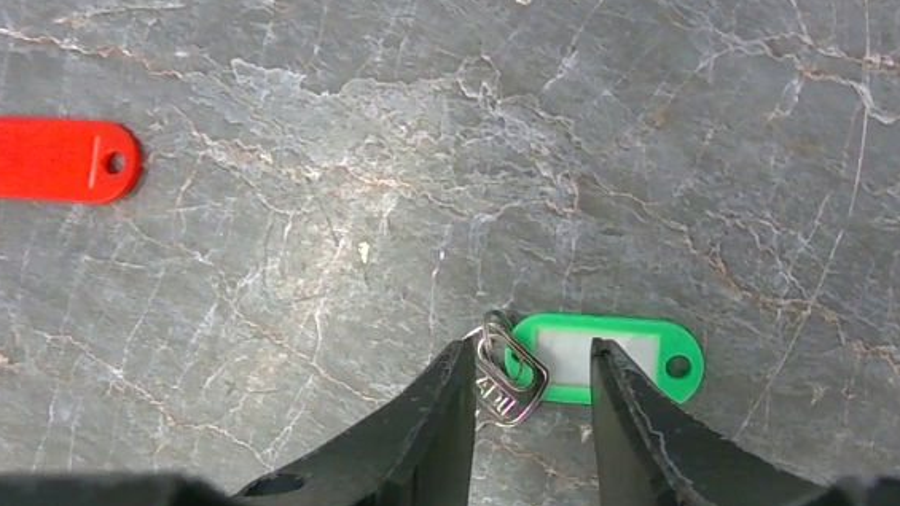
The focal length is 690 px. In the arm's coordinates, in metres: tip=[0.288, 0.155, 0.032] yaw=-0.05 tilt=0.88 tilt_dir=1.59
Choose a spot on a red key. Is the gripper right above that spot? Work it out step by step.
Red key: pixel (58, 161)
Where the gripper would land: (541, 341)
Gap right in the image ≈ -0.127 m
Gap up in the image ≈ 0.047 m
Image right, in the arm's axes = (cos(yaw), sin(yaw)) = (cos(-0.05), sin(-0.05)) = (0.999, -0.050)
Image up, in the arm's axes = (-sin(yaw), cos(yaw)) = (0.050, 0.999)
Move = gap right · image right + gap up · image up = -0.127 · (0.999, -0.050) + 0.047 · (0.050, 0.999) = (-0.125, 0.053) m
Target = tip + move = (0.288, 0.155) + (-0.125, 0.053) = (0.163, 0.208) m
Distance to move = √((-0.125)² + 0.053²) = 0.136 m
Lined up (within 0.02 m)? 0.136 ≥ 0.02, so no
